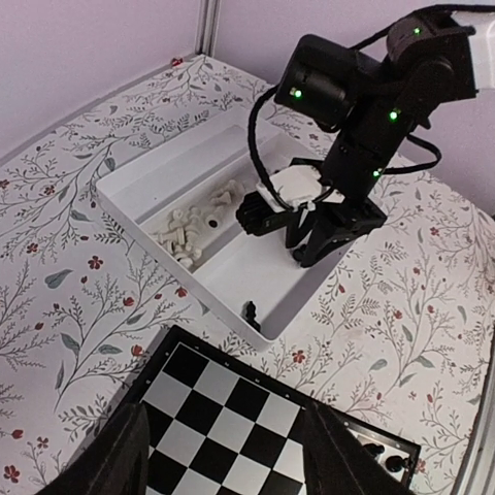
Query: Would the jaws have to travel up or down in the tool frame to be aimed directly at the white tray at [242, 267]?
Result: down
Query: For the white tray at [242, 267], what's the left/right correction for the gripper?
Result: 1.8cm right
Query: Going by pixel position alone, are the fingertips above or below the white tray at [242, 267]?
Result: below
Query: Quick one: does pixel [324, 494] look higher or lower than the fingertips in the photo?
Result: lower
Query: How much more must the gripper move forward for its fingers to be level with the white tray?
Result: 27.5cm
